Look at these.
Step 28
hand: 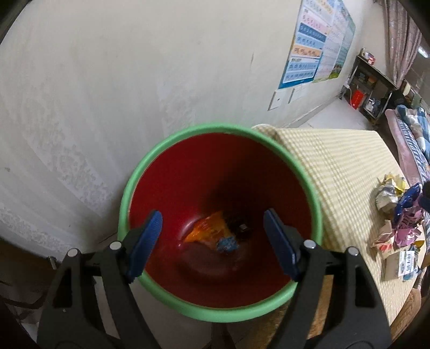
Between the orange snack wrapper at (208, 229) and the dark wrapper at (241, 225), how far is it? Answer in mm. 66 mm.
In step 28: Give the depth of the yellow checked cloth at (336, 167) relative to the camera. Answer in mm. 260 mm.
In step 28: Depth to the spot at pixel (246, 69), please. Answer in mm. 375 mm.
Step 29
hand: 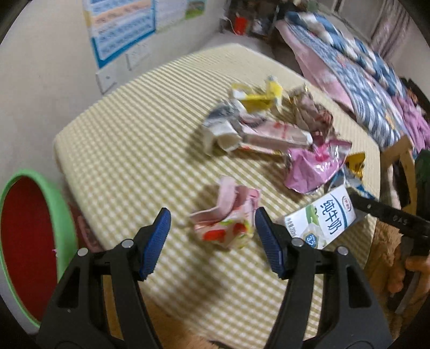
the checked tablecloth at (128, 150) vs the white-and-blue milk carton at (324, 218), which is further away The checked tablecloth.
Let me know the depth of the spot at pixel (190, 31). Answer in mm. 913 mm.
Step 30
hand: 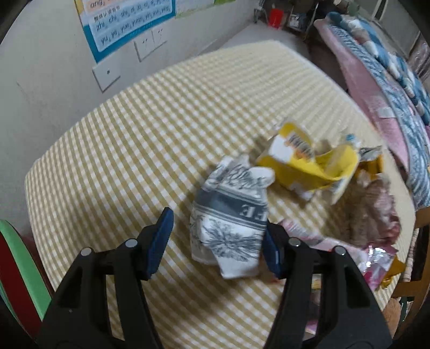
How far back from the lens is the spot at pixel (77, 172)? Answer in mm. 129 mm.
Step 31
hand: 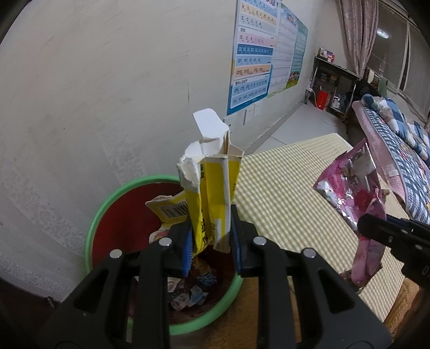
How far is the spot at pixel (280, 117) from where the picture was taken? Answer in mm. 1315 mm.
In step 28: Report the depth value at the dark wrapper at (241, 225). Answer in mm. 320 mm.
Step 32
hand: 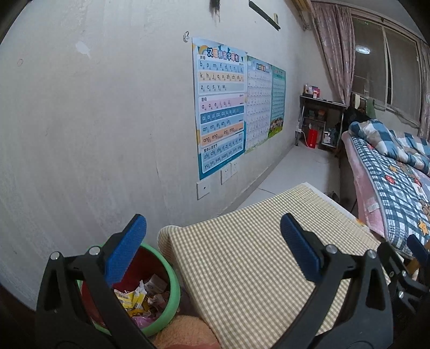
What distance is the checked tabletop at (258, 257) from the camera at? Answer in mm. 335 mm.
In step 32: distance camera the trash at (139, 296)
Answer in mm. 320 mm.
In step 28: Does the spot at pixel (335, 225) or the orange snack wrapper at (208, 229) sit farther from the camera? The orange snack wrapper at (208, 229).
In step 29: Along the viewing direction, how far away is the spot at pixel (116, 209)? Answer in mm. 156 mm.
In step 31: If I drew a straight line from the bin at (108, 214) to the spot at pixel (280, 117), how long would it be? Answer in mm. 1427 mm.
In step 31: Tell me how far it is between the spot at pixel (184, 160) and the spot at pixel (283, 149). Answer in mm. 371 mm.
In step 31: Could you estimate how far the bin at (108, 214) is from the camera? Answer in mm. 237 mm.
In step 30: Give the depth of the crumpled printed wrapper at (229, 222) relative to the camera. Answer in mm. 93 mm.
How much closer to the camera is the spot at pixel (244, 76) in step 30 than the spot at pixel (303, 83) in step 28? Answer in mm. 458 mm.
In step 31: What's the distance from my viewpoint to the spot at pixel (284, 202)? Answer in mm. 288 mm.
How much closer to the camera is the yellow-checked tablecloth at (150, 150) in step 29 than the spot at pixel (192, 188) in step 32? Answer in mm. 515 mm.
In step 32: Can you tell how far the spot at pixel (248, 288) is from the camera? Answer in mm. 268 mm.
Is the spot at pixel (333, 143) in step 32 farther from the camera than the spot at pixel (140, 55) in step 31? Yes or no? Yes.
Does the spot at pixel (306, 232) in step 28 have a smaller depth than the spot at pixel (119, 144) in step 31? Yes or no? Yes.
